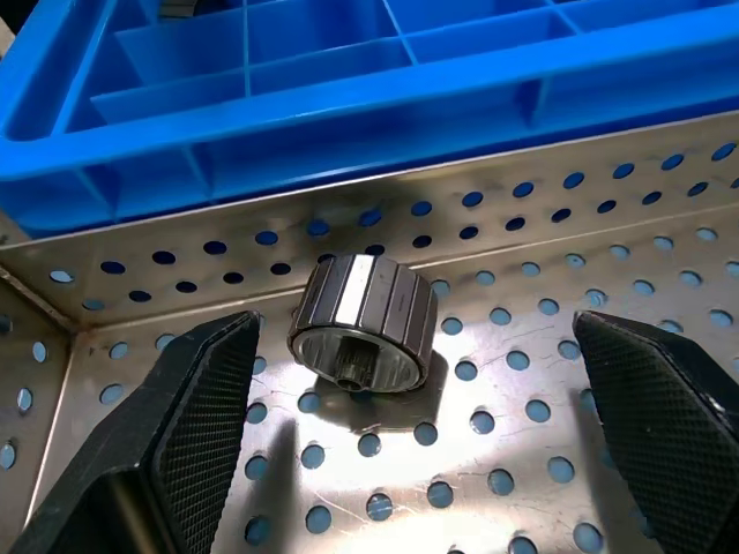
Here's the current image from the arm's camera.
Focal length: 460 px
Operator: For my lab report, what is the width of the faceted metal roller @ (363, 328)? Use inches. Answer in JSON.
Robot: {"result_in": 1.2}
